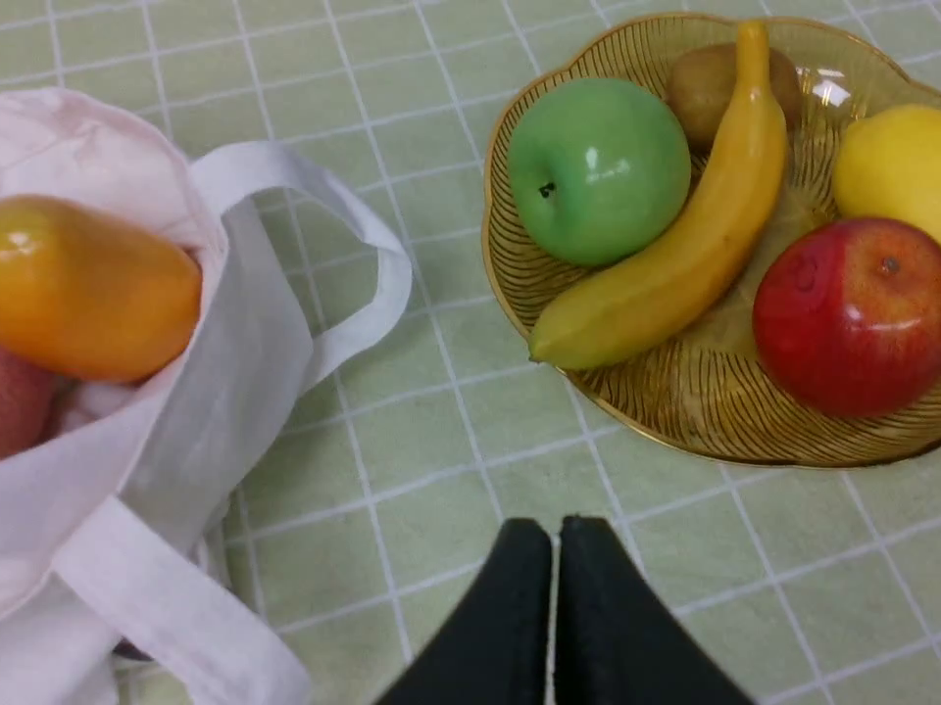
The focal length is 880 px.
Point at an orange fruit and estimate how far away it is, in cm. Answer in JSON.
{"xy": [68, 288], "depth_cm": 28.5}
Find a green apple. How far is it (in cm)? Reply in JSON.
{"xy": [599, 171], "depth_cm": 36.0}
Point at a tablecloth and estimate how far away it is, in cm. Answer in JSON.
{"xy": [457, 422], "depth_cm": 37.8}
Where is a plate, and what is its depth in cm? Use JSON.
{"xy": [790, 452], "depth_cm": 36.2}
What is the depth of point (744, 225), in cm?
39.0
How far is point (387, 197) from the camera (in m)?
0.438
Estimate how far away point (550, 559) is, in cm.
10.4
